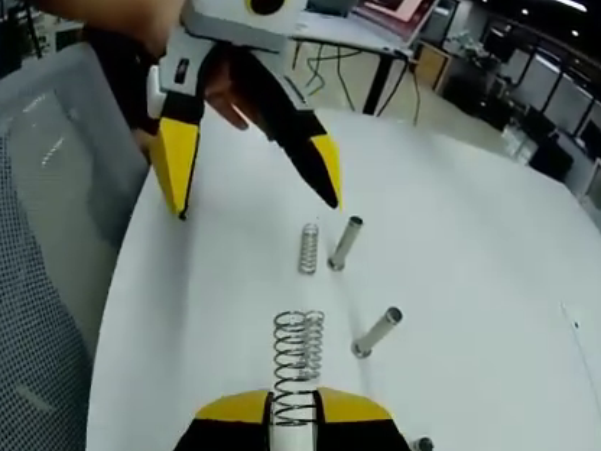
Q: How much further from the lens than the surface at (x=179, y=48) is the surface at (x=480, y=91), in centimeters? No need to be exact.
A: I'd say 389 cm.
Q: Depth of the surface at (x=286, y=227) from the viewer, in centimeters? No need to be exact.
A: I'd estimate 30 cm.
Q: Please report the distance between the lens and the surface at (x=432, y=72). Measure in centimeters. No need to be exact.
A: Around 420 cm.
Q: How far is the surface at (x=432, y=72) from the surface at (x=179, y=48), in centimeters? No need to be exact.
A: Straight line: 520 cm.
Q: Estimate the camera's range to the surface at (x=192, y=398). Measure in centimeters. No need to be exact.
A: Around 17 cm.
Q: the surface at (x=516, y=97) further than 700 cm from cam
A: no
Q: Tell me the distance from the viewpoint to the surface at (x=104, y=127). Measure in centimeters. No need to be exact.
A: It's roughly 26 cm from the lens.
